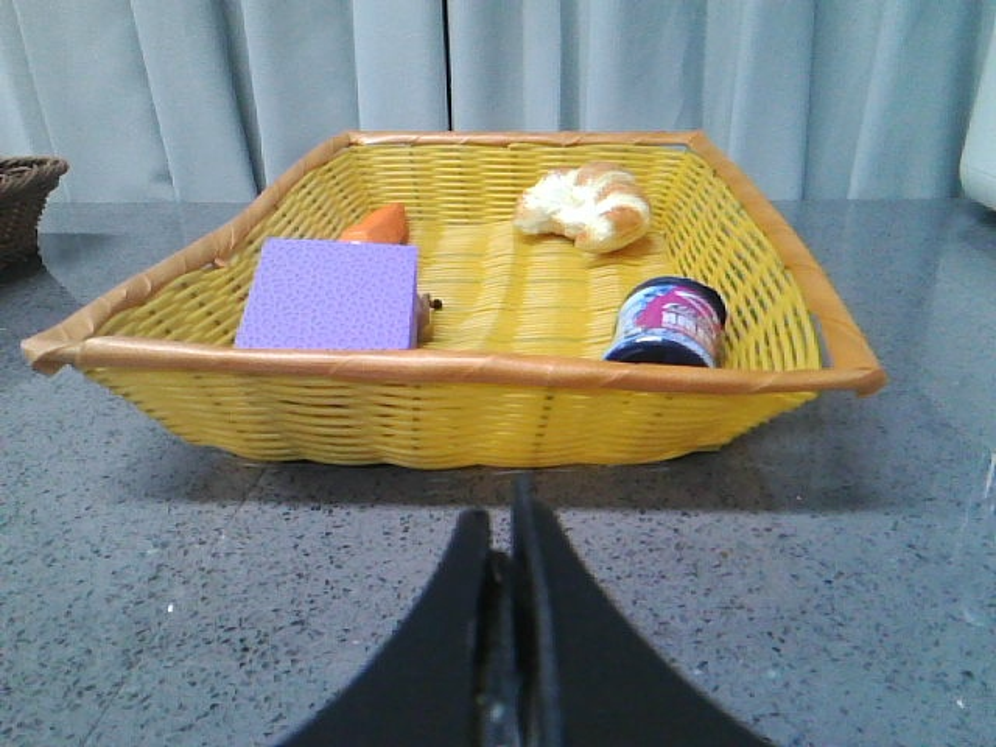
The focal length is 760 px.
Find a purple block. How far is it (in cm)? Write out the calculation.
Location: (319, 294)
Edge pixels: (249, 293), (415, 296)
Apparent span = √((415 − 249)² + (296 − 293)²) = 166 px
Actual span ≈ 6.1 cm
Depth = focal length × actual span / apparent span = 760 × 6.1 / 166 = 27.9 cm
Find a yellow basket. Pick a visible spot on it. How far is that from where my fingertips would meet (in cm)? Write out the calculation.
Where the fingertips would meet: at (512, 565), depth ≈ 11.7 cm
Yellow basket: at (514, 388), depth ≈ 25.4 cm
Ahead = object depth − fingertip depth = 25.4 − 11.7 = 13.7 cm
Right of the fingertips ≈ 0.4 cm
Down from the fingertips ≈ -2.1 cm
Distance = √(ahead² + right² + down²) = √(13.7² + 0.4² + (-2.1)²) = 13.9 cm
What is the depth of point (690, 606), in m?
0.235
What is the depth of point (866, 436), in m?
0.323
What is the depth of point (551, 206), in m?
0.537
